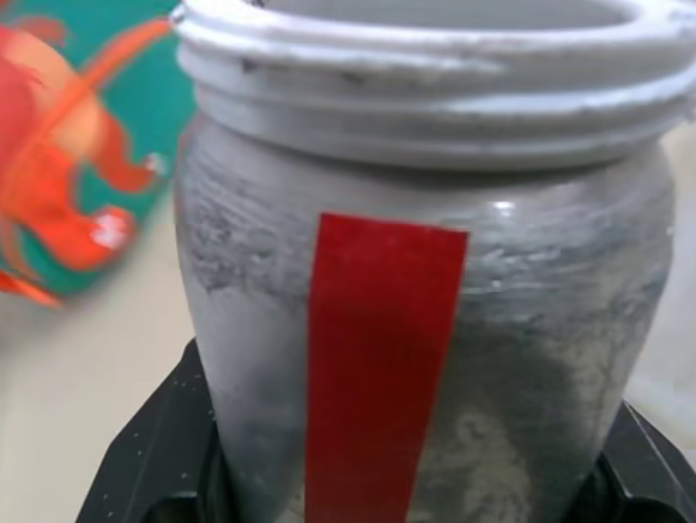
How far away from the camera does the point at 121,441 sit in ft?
0.206

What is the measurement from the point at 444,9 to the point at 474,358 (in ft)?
0.140

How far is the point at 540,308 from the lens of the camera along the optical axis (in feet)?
0.167

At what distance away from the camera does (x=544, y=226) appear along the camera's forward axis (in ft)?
0.168

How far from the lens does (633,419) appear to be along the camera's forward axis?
6.8 centimetres

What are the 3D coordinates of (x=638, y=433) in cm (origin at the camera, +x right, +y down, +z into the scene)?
(3.5, 2.1, 6.5)

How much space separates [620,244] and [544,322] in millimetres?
11

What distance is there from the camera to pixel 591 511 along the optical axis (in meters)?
0.060

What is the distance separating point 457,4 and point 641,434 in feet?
0.183

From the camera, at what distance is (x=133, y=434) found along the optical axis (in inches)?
2.50

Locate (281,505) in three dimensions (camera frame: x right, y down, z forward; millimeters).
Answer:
(-7, 26, 59)

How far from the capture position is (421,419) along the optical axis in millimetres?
52

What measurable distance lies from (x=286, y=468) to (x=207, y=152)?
0.109 feet

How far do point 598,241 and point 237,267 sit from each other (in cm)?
3.4

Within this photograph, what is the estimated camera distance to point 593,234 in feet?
0.173

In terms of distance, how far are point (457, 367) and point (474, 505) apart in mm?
16

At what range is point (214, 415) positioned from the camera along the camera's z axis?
6.2 cm

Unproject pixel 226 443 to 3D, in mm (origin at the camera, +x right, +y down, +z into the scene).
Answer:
(-14, 21, 61)
